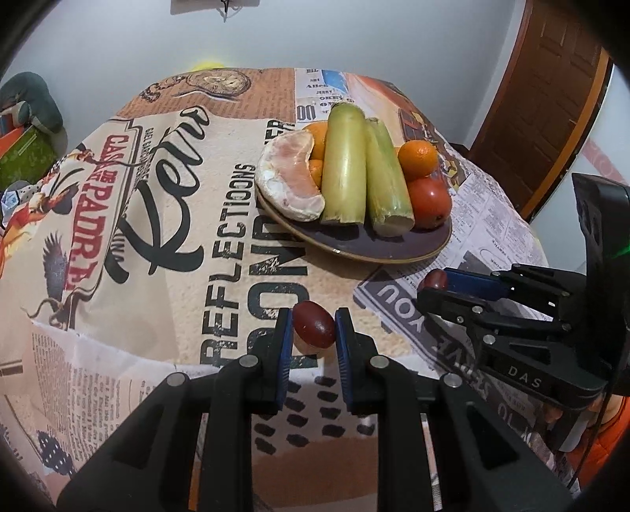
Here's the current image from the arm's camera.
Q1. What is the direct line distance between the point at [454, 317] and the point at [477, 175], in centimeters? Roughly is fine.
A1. 32cm

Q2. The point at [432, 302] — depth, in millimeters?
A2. 147mm

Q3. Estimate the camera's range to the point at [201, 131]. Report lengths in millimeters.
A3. 259mm

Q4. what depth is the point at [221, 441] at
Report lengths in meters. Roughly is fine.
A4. 0.04m

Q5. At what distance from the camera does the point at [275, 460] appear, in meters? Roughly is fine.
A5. 0.09m

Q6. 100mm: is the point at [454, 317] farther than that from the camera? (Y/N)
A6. Y

